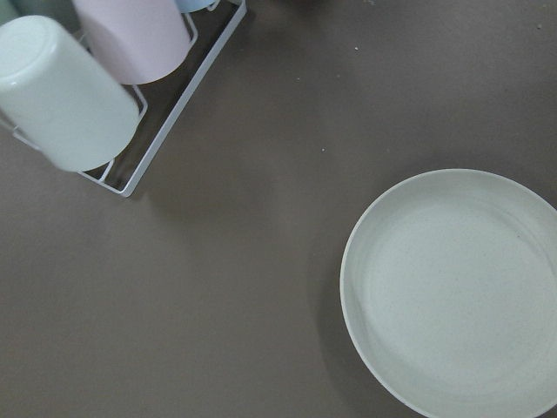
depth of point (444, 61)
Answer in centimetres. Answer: It's about 39.6 centimetres away.
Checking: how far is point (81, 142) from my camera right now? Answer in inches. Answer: Maybe 10.8 inches.
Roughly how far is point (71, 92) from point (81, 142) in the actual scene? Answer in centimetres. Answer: Close to 3.6 centimetres.
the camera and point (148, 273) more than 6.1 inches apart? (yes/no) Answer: yes
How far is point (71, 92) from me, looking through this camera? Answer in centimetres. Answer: Point (71, 92) sits about 25.1 centimetres away.
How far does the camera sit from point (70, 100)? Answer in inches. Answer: 9.9 inches.
